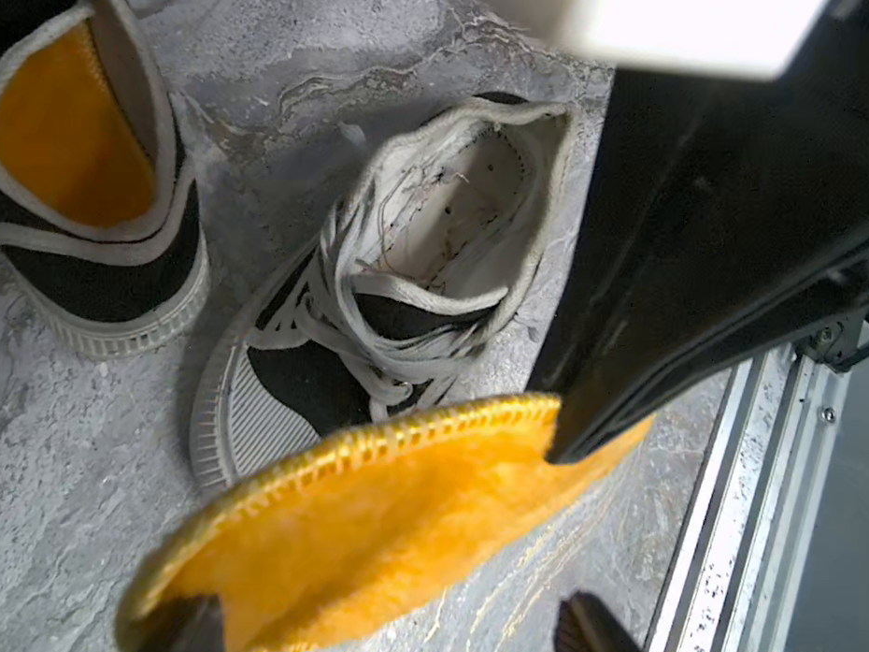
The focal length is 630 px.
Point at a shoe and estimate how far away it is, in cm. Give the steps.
Position in the image: (357, 336)
Endpoints: (318, 239), (468, 367)
Apparent size = √((468 − 318)² + (367 − 239)²) = 197 px
Physical size ≈ 8.0 cm
Depth = focal length × physical size ÷ apparent size = 630 × 8.0 ÷ 197 = 25.6 cm
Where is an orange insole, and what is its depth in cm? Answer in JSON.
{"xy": [64, 145], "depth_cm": 26.2}
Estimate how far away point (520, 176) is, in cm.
32.9
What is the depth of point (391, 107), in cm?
35.6
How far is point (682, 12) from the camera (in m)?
0.058
